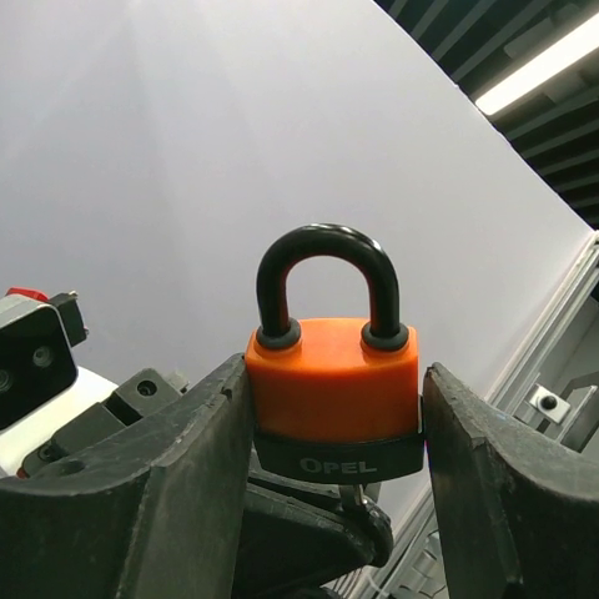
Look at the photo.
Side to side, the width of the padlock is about 40 millimetres.
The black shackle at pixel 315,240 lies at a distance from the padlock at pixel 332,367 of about 30 millimetres.
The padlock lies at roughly 122 millimetres from the camera.
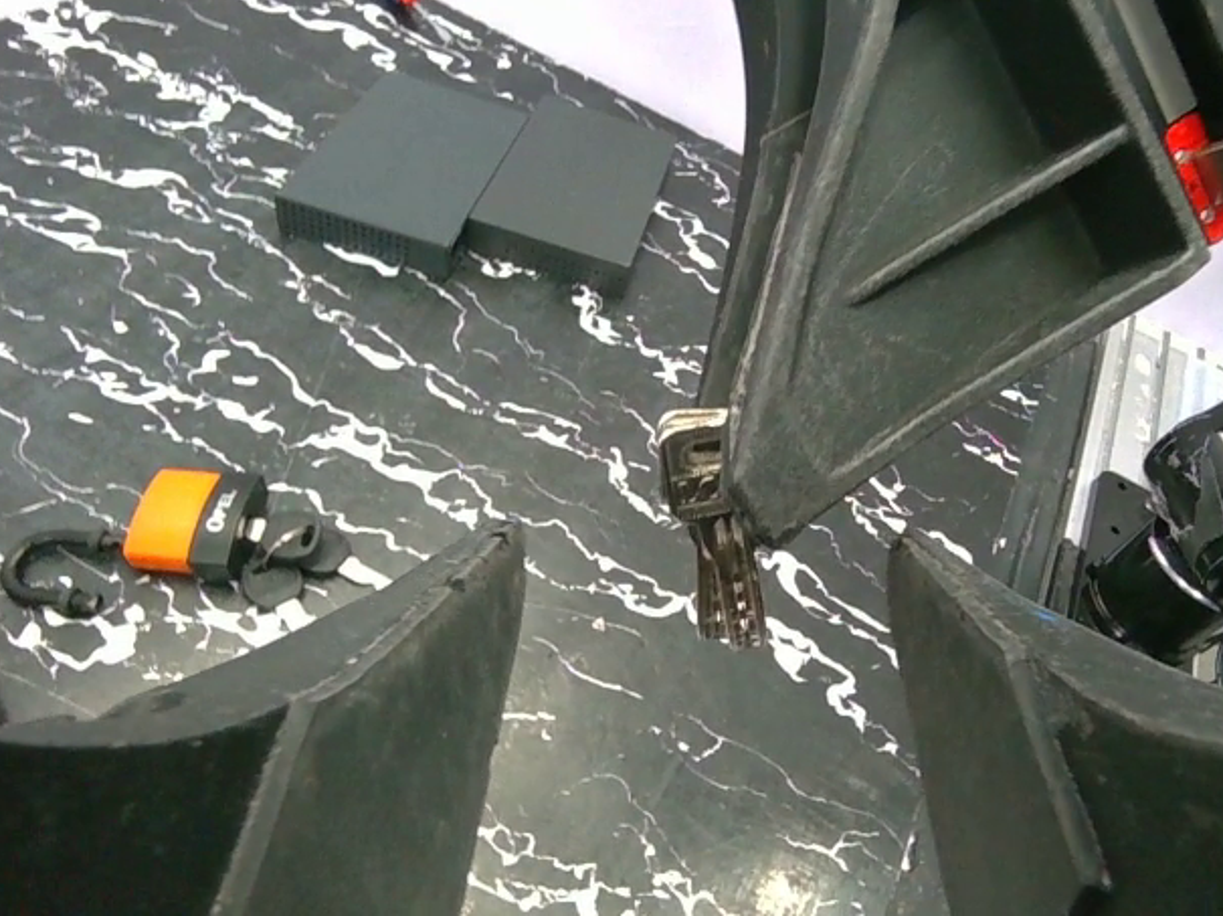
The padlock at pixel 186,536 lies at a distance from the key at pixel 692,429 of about 297 millimetres.
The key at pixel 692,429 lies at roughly 139 millimetres from the camera.
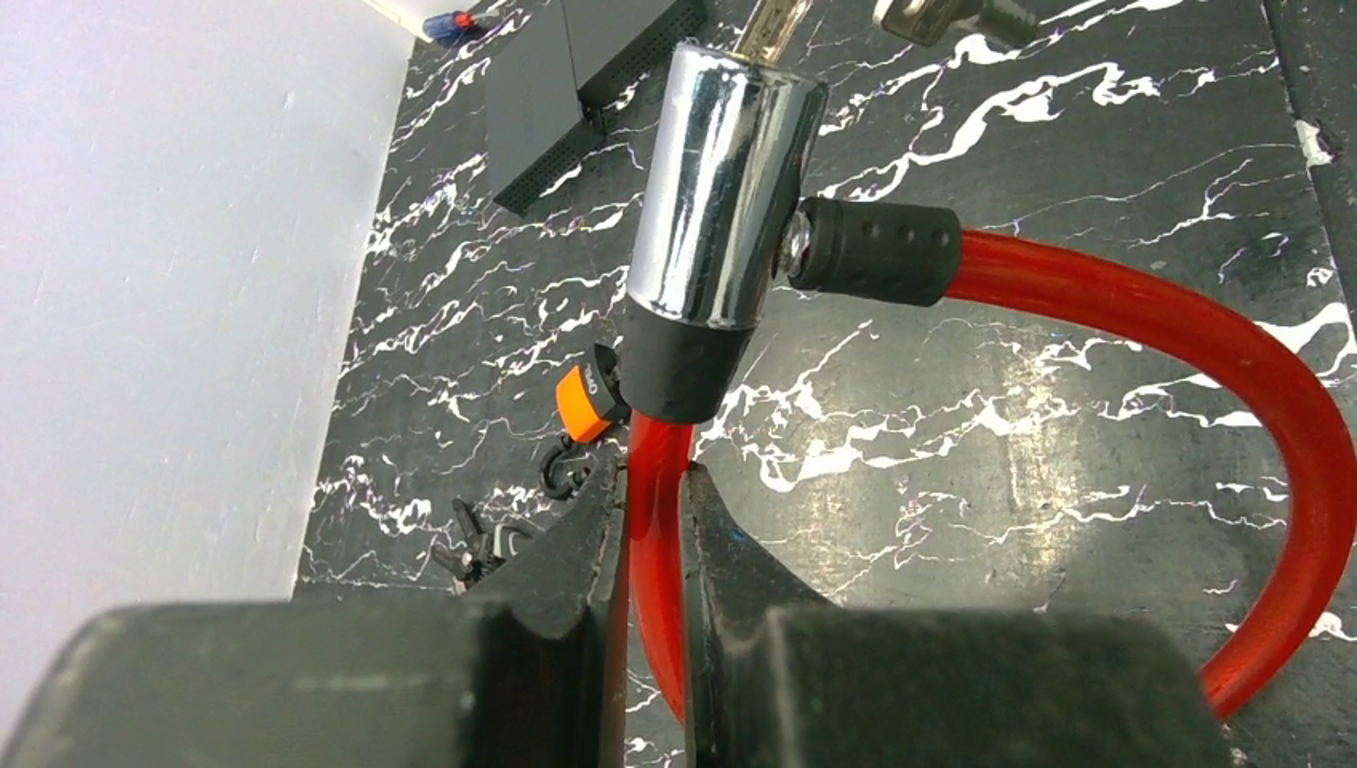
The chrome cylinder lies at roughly 98 millimetres from the camera.
